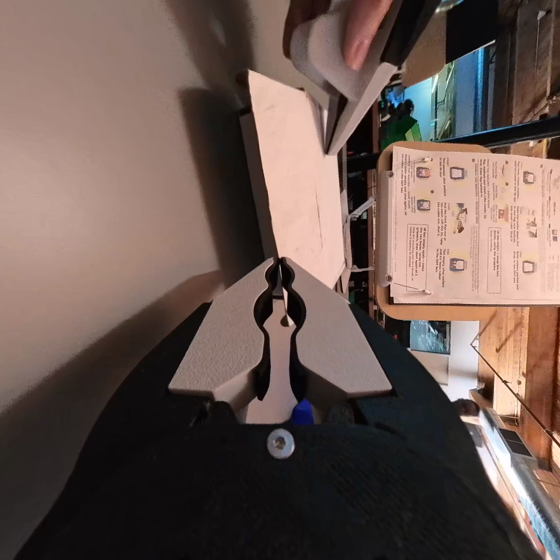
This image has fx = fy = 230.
Looking through the camera, point (318, 104) is about 0.183 m away.
From the viewpoint of this photo, point (504, 422) is 4.950 m away.
Comparing how far point (481, 222) and point (35, 283) are from the camera, the farther is point (481, 222).
Point (318, 104) and point (105, 20) sit about 0.138 m from each other.
The actual distance between point (504, 422) and point (388, 211) is close to 7.124 m.
From the viewpoint of this photo, point (105, 20) is 0.094 m away.
Point (388, 211) is at a depth of 0.424 m.
The distance from the camera to point (293, 55) is 0.157 m.
